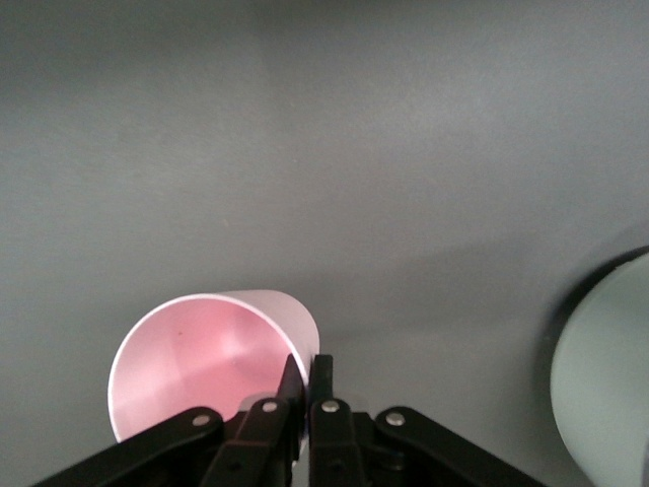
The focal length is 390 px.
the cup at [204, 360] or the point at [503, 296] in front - the cup at [204, 360]
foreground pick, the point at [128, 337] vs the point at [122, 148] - the point at [128, 337]
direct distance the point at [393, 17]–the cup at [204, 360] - 29.3 cm
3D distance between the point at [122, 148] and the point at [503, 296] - 36.3 cm
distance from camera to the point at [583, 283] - 34.4 cm
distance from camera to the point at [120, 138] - 34.2 cm
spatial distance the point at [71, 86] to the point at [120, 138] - 5.9 cm
